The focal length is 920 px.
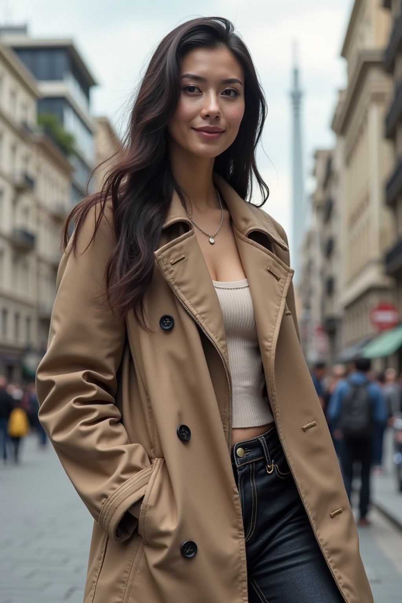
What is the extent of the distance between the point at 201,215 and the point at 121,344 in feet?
1.81

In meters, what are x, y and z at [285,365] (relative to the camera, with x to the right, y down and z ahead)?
(0.23, 0.18, 2.52)

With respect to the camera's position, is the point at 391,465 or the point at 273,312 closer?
the point at 273,312

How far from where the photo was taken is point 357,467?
44.4ft

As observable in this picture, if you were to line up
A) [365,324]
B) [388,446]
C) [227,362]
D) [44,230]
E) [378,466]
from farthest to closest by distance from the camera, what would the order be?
1. [44,230]
2. [365,324]
3. [388,446]
4. [378,466]
5. [227,362]

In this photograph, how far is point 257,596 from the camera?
2367mm

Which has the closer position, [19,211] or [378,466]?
[378,466]

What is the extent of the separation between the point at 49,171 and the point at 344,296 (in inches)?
817

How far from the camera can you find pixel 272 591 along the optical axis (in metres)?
2.36

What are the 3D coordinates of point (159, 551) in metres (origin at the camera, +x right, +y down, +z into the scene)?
(-0.10, 0.59, 2.17)

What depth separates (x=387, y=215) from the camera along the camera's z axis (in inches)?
1791

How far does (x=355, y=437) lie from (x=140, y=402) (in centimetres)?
805

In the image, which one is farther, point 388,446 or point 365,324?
point 365,324

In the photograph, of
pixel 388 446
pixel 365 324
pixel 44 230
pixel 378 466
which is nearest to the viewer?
pixel 378 466

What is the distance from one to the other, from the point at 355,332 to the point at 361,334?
313 centimetres

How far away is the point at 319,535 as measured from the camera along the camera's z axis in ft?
7.88

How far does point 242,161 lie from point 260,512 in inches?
45.2

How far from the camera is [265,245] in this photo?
277 centimetres

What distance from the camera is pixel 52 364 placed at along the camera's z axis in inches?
93.1

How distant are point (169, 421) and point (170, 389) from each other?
0.26 ft

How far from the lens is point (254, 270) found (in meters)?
2.58

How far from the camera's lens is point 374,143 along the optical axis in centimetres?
4556

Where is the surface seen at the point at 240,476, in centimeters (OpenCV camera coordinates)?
(10, 45, 236)
